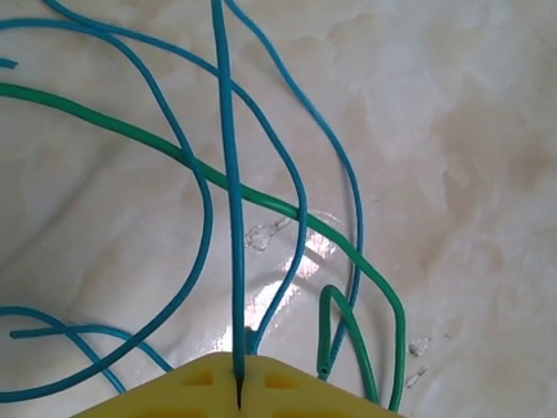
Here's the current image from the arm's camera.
<question>Report the depth value at point (369, 187). A rough figure will do.</question>
<answer>17 cm</answer>
<question>What's the z-distance of point (353, 310) from the camera? A rough figure will do.</question>
<answer>16 cm</answer>
<question>Give the depth of point (227, 319) relative to the camera. A rough figure will do.</question>
<answer>14 cm</answer>
<question>what is the distance from camera to point (435, 5) minus the distance to point (200, 220)
A rough figure will do.</question>
<answer>4 cm</answer>
<question>Say the depth of point (295, 326). A rough figure will do.</question>
<answer>15 cm</answer>
<question>Depth to point (53, 385), please. A rough figure will do.</question>
<answer>12 cm</answer>
